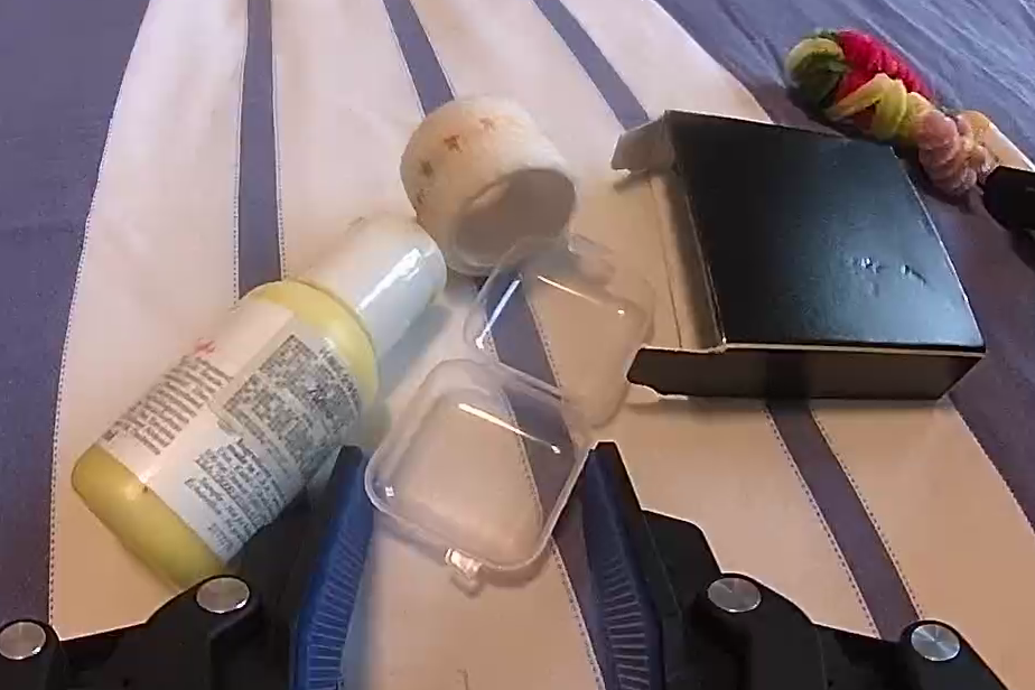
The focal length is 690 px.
<question>Would the small yellow bottle near (240,422) go between two walls 1 cm apart? Write 1 for yes and 0 for no.</question>
<answer>0</answer>
<question>Give your best guess for how wide the tape roll near (488,185) is. I need it in cm. No need to be exact.</question>
<answer>About 3 cm across.</answer>
<question>What depth does the camera see the small yellow bottle near (240,422) at? I need it in cm. No need to be exact.</question>
<answer>The small yellow bottle near (240,422) sits about 10 cm away.</answer>
